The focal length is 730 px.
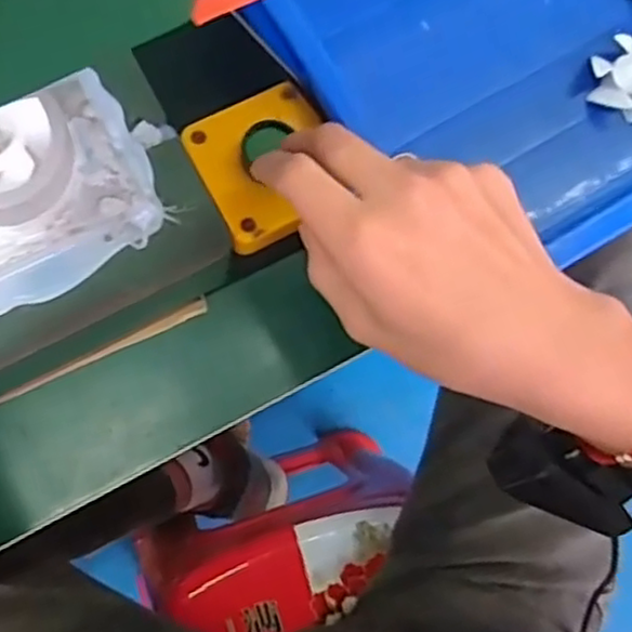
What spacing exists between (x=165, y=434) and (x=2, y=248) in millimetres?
130

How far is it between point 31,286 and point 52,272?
11 millimetres

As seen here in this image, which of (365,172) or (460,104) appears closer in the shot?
(365,172)

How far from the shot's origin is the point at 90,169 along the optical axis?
330 millimetres

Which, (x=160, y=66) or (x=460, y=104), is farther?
(x=460, y=104)

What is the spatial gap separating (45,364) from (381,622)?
1.015 feet

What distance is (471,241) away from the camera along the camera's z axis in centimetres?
28.1

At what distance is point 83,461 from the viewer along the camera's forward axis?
14.81 inches

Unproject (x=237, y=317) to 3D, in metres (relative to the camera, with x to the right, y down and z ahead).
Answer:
(-0.045, 0.001, 0.398)

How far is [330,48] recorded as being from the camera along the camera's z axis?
1.438ft

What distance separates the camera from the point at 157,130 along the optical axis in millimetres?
354

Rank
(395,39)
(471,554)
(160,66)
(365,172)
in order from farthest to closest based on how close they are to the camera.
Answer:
1. (471,554)
2. (395,39)
3. (160,66)
4. (365,172)

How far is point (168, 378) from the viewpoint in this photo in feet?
1.278

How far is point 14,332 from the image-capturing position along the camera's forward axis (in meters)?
0.324

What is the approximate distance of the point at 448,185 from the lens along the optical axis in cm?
28.7

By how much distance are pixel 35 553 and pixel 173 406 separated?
1.189 ft

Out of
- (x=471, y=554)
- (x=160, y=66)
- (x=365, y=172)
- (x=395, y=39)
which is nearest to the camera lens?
(x=365, y=172)

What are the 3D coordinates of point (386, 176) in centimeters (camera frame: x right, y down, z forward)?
(2.5, -5.3, 28.2)

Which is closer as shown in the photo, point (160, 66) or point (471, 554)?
point (160, 66)

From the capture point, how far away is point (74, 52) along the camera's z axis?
6.16 inches

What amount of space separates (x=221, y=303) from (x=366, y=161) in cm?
13.9

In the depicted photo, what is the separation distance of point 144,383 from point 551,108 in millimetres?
282

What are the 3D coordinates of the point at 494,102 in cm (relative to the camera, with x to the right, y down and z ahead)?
(10.2, -12.7, 44.9)
